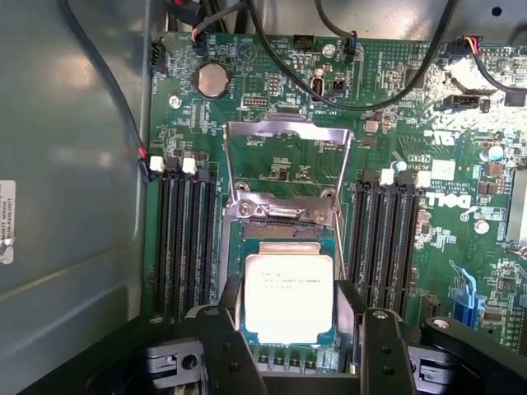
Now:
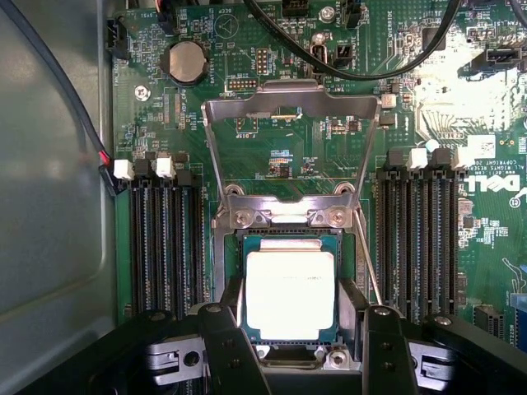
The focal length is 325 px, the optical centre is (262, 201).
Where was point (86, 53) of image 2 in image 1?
[134, 66]
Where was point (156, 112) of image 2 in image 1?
[185, 118]
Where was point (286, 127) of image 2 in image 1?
[288, 140]
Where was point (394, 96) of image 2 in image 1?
[377, 123]
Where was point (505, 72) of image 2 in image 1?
[468, 111]
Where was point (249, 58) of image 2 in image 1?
[262, 80]
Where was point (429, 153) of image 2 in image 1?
[397, 173]
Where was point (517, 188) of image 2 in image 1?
[468, 206]
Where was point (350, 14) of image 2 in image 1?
[346, 54]
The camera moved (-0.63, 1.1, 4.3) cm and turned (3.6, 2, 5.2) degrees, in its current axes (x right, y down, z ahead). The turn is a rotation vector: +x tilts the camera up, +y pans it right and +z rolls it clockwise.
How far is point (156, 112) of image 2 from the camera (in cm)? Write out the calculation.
In image 1: (185, 118)
Lens distortion: small
With the camera's turn undone = (185, 118) rotated by (-3.6, -2, -5.2) degrees = (168, 147)
Parallax in y = 147 − 112 = 35 px
Pixels from centre = 147 − 201 = -54 px
Depth = (focal length × move down − pixels from centre × move ahead) ÷ parallax = (325 × 1.1 − (-54) × 4.3) ÷ 35 = (357.5 − (-232.2)) ÷ 35 = 589.7 ÷ 35 = 16.8 cm
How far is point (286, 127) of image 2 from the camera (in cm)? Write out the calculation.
In image 1: (288, 140)
Lens distortion: small
With the camera's turn undone = (288, 140) rotated by (-3.6, -2, -5.2) degrees = (272, 159)
Parallax in y = 159 − 127 = 32 px
Pixels from centre = 159 − 201 = -42 px
Depth = (focal length × move down − pixels from centre × move ahead) ÷ parallax = (325 × 1.1 − (-42) × 4.3) ÷ 32 = (357.5 − (-180.6)) ÷ 32 = 538.1 ÷ 32 = 16.8 cm
